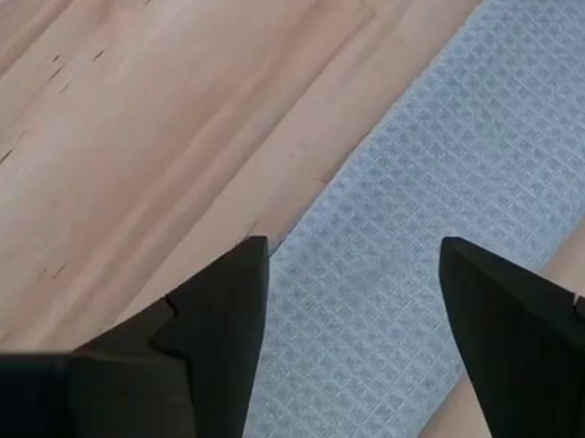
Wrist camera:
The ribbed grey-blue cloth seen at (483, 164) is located 140 millimeters from the end effector's fingertips.
